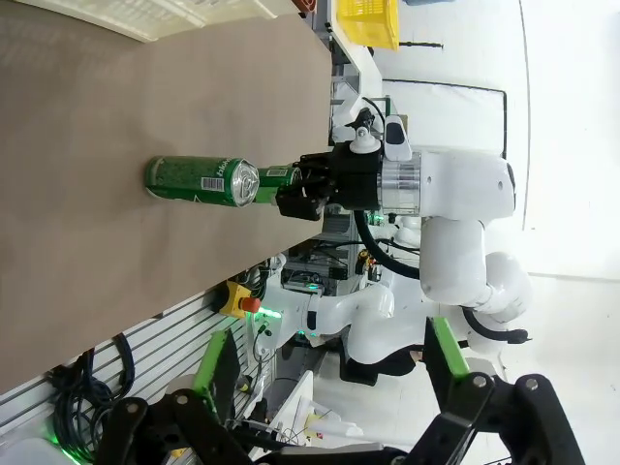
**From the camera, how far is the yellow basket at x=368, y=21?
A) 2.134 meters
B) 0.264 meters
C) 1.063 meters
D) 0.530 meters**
C

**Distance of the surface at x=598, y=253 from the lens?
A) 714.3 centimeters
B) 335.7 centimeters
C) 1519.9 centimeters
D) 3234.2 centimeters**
B

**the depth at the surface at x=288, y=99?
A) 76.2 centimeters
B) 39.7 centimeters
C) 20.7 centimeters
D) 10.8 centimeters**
A

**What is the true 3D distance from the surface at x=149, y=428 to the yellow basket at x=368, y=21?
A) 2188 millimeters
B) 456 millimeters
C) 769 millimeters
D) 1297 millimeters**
D

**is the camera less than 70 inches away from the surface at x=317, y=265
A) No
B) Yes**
A

